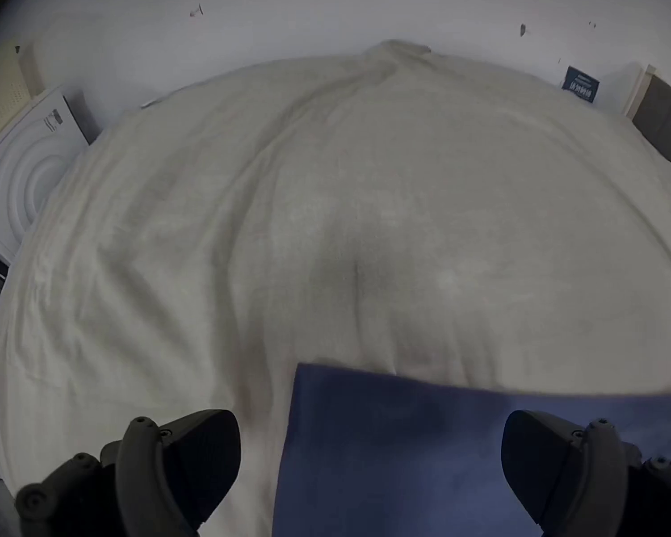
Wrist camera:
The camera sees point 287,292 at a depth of 6 inches.
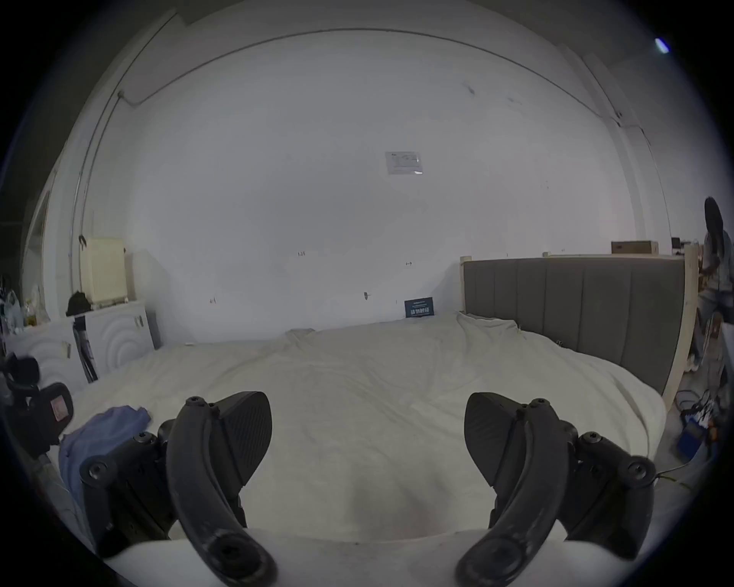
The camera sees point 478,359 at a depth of 23 inches.
